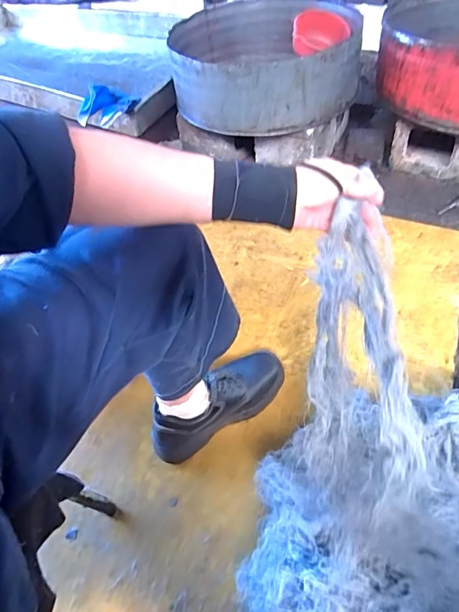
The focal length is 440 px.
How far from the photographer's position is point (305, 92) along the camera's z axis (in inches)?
40.96

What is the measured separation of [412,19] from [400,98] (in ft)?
1.474

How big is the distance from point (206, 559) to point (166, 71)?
151.9 cm

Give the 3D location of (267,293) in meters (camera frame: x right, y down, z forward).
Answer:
(0.088, -0.044, 1.028)

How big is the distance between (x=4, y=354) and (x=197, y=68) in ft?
2.984

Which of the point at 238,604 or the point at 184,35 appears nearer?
the point at 238,604

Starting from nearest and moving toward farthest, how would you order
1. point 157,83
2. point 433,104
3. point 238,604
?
point 238,604 < point 433,104 < point 157,83

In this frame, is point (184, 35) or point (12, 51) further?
point (12, 51)

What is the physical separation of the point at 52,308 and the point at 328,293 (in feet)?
0.936

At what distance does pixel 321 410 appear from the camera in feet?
1.914

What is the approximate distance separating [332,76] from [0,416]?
1014 millimetres

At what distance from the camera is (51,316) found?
44.2 cm

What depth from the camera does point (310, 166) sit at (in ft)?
1.366

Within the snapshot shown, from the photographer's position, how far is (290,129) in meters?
1.101

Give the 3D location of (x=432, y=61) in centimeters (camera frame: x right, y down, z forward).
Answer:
(47.0, -57.5, 92.5)

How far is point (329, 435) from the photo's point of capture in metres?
0.591

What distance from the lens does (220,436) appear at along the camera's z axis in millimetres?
843

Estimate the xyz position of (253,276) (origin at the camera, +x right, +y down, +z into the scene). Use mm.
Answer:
(58, -86, 1060)

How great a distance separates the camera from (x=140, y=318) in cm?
49.1

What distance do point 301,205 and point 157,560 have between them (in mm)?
602

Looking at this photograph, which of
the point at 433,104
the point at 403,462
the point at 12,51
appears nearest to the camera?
the point at 403,462

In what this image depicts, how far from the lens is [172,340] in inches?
20.06

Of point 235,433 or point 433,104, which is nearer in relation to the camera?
point 235,433
